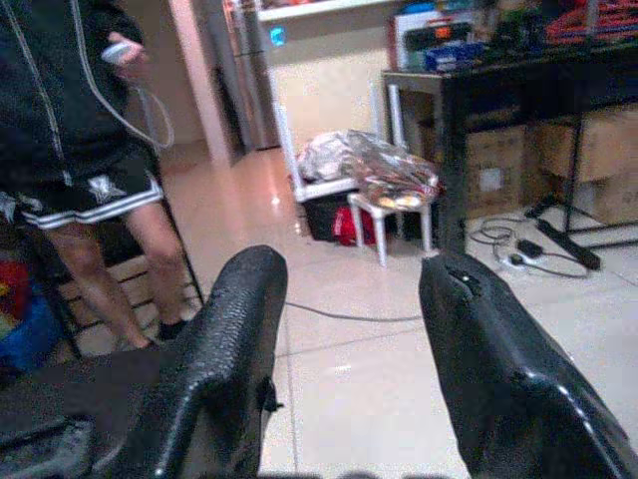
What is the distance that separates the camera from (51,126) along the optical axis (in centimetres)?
91.8

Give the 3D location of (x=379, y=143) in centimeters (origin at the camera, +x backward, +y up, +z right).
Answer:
(-161.7, 37.9, 22.1)

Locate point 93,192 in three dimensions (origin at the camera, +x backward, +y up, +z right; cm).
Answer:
(-100.3, 11.6, -56.9)

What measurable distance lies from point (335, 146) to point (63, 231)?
43.62 inches

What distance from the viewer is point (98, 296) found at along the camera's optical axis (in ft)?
3.773

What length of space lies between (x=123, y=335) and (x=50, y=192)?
47.8cm

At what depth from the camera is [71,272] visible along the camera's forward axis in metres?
1.122

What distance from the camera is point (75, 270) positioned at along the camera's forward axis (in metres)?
1.099

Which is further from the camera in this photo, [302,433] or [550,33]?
[550,33]

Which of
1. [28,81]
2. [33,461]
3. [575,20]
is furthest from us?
[575,20]

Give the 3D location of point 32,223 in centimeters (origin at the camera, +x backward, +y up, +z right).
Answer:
(-105.4, 4.2, -75.6)

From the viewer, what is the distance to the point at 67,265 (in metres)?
1.100

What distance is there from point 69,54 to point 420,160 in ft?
3.651

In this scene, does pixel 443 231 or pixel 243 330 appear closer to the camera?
pixel 243 330

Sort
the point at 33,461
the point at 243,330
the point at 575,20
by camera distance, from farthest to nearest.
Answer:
the point at 575,20, the point at 33,461, the point at 243,330

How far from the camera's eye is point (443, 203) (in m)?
1.516

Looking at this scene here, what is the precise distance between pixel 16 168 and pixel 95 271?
32.4 cm

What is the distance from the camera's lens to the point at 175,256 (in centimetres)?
115.9

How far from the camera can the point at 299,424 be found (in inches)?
40.11

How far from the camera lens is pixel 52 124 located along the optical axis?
917 mm

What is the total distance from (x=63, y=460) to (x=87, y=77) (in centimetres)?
79.6

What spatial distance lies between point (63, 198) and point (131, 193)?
0.152 m

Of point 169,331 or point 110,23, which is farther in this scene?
point 169,331
